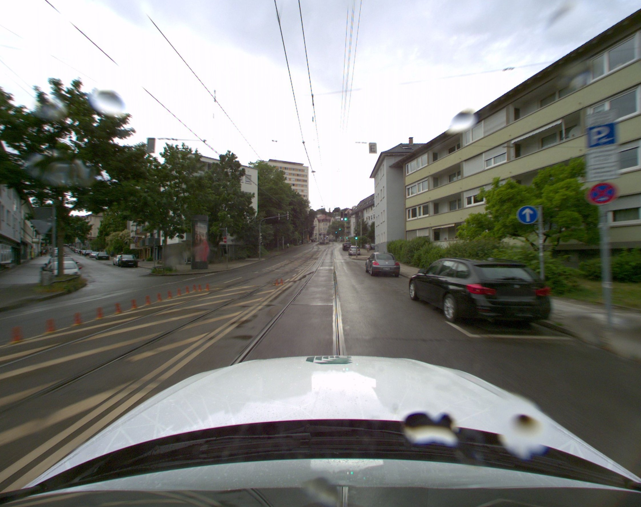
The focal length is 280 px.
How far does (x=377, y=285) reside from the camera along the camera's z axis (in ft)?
40.3

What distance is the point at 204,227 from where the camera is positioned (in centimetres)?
2507

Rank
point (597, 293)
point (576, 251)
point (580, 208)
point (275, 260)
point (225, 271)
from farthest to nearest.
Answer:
point (275, 260)
point (225, 271)
point (576, 251)
point (580, 208)
point (597, 293)

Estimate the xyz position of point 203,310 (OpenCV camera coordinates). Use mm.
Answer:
(-3146, 1528, 7580)

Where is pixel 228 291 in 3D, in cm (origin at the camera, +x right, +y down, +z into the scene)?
(-377, 151, 1144)

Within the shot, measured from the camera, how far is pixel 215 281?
52.1ft

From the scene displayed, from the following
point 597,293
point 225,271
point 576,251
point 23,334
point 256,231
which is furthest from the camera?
point 256,231

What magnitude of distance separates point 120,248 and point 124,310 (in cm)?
7783

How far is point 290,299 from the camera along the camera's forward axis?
29.5 feet

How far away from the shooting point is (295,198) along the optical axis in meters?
67.5

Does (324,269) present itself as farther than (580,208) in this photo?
Yes

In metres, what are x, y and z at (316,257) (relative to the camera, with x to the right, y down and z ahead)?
(-0.50, 0.60, 37.62)

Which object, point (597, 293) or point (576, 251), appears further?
point (576, 251)

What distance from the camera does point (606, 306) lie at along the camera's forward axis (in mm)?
6890

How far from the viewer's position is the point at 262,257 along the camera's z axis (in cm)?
4235

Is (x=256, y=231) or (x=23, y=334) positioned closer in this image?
(x=23, y=334)

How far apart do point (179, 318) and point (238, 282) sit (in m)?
8.25

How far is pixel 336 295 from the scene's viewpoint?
9597mm

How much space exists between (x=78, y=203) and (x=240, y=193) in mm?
18943

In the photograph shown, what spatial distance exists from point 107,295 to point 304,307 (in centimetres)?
945

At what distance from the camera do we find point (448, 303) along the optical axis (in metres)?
6.25

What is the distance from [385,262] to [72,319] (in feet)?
46.8

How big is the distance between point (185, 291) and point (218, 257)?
25.7 metres
